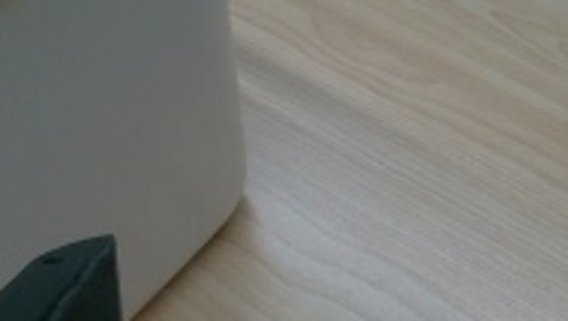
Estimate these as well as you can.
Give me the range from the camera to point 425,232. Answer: 265 mm
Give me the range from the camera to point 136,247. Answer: 216 mm
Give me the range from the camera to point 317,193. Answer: 281 mm
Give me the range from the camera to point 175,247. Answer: 237 mm
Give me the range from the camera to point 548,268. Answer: 250 mm
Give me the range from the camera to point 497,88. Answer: 312 mm
